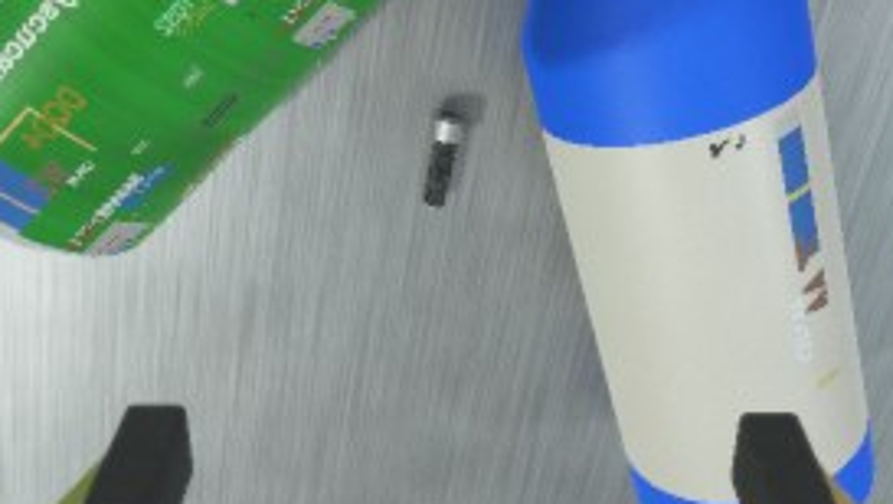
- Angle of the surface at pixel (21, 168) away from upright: 75 degrees
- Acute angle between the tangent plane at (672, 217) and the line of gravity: 71 degrees
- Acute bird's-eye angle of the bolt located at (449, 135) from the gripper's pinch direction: 79 degrees
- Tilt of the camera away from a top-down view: 26 degrees
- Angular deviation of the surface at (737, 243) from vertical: 86 degrees
